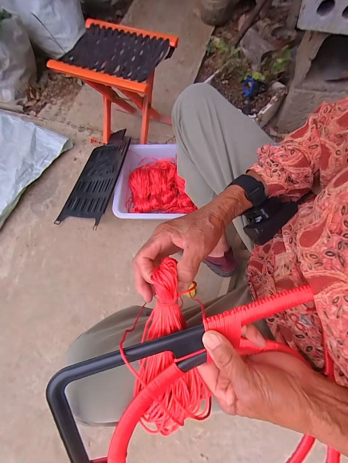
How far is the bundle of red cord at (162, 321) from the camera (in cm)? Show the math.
Edges: (163, 260), (204, 418)
Physical size: about 17.4 cm
Size in pixels = sqrt((204 - 163)^2 + (418 - 260)^2) = 163 px
Focal length: about 210 px
Depth = focal length * physical size / size in pixels = 210 * 17.4 / 163 = 22.4 cm
